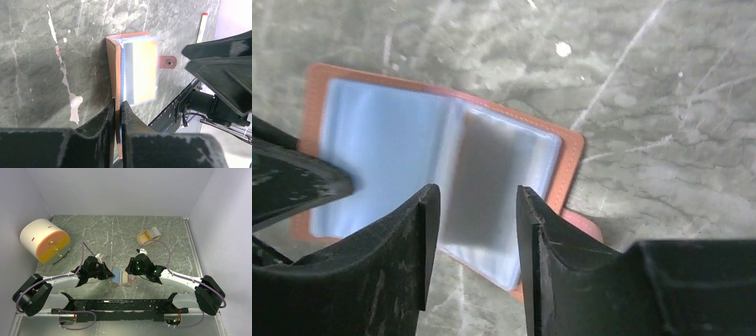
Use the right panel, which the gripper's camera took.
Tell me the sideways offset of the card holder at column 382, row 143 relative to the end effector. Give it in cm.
left 5.5cm

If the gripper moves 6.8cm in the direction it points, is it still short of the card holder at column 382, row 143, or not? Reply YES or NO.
NO

